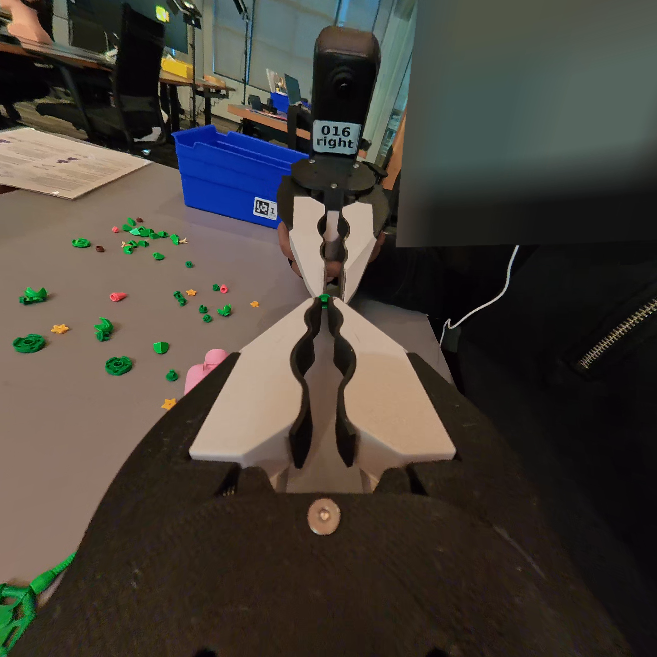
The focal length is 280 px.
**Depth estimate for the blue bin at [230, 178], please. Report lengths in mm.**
It's about 436 millimeters away.

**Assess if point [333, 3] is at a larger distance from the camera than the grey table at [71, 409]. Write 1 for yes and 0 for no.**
1

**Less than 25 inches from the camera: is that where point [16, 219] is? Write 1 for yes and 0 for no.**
1

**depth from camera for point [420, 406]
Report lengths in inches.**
Close to 3.0 inches.

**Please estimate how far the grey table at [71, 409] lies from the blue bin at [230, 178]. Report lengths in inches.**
I'd say 15.3 inches.

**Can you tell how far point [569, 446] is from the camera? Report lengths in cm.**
Depth: 19.0 centimeters.

